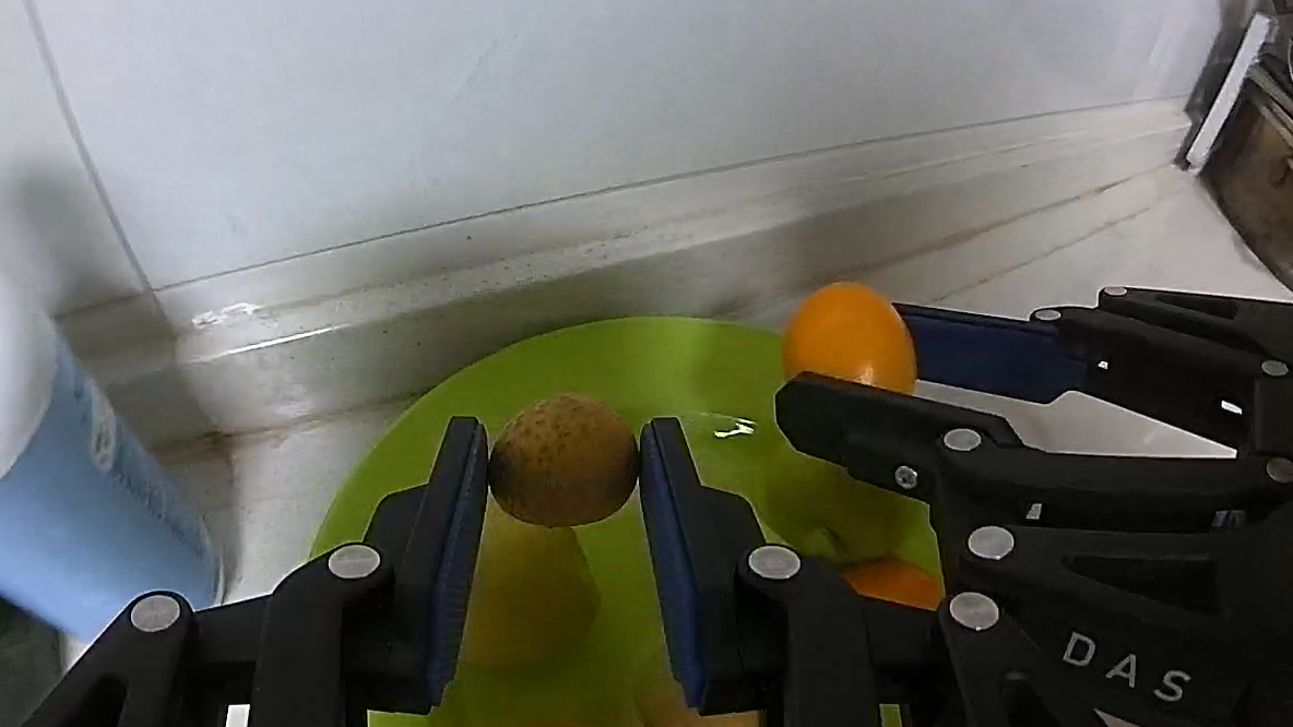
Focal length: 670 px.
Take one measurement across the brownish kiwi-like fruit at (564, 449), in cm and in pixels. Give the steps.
True span ≈ 2.5 cm
Edge pixels: (564, 394), (564, 527)
Apparent span = 527 − 394 = 133 px
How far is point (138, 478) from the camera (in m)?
0.13
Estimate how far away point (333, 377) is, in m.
0.21
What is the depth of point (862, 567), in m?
0.16
